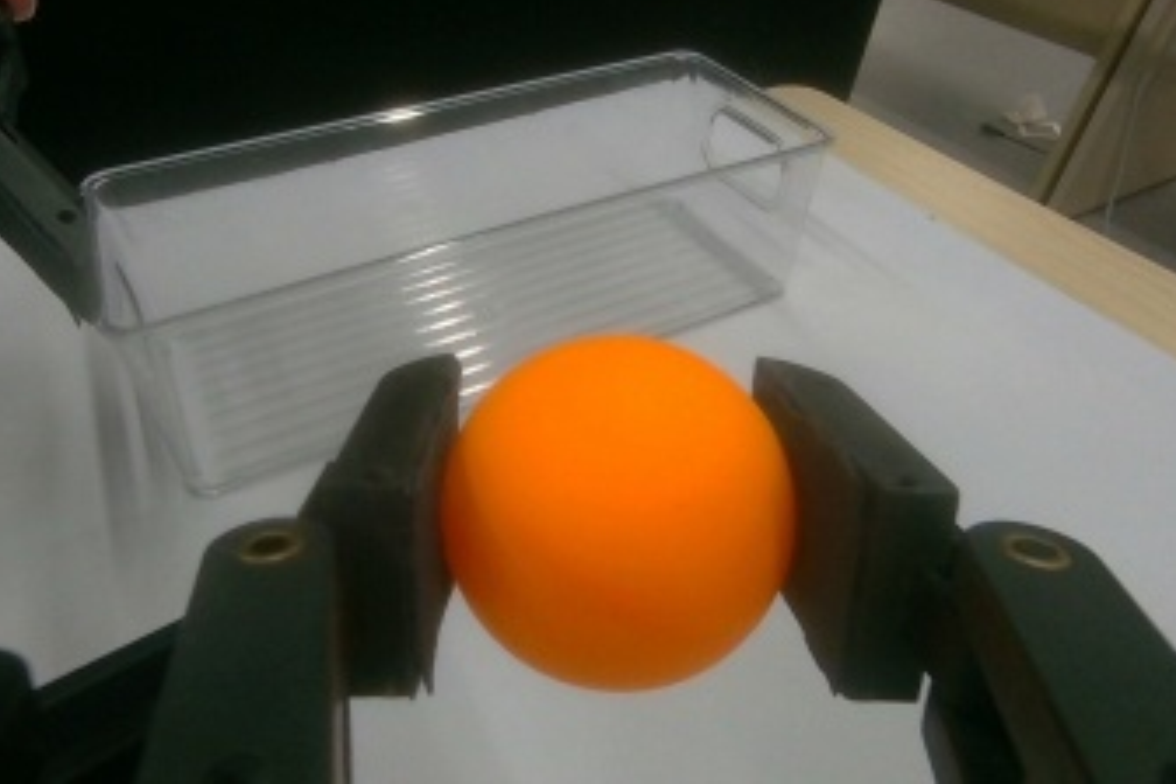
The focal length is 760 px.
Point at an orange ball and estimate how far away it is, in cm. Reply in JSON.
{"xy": [614, 481], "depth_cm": 7.1}
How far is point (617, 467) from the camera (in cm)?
7.1
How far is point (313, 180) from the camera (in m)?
0.299
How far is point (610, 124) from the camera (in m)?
0.348
